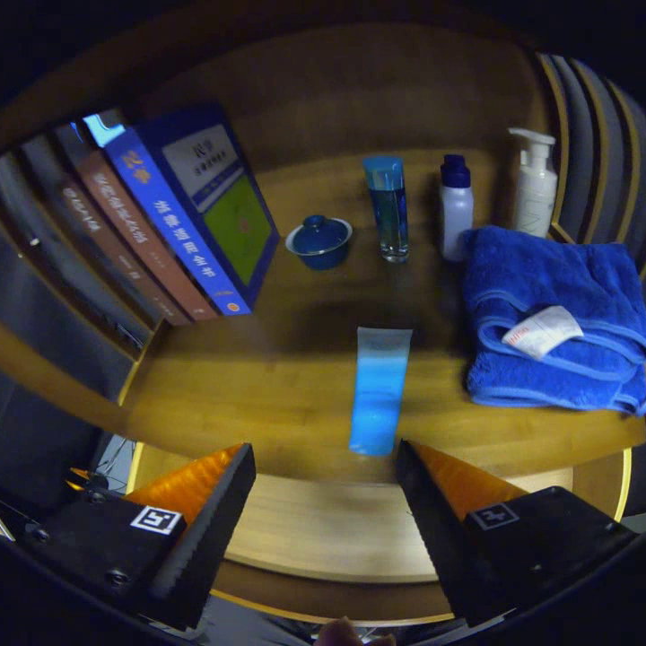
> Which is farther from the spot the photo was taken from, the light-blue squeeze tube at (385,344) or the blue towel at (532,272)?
That's the light-blue squeeze tube.
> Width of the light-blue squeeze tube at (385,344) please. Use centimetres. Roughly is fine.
Around 4 centimetres across.
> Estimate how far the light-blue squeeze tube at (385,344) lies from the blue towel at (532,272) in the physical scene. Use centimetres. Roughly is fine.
They're about 15 centimetres apart.
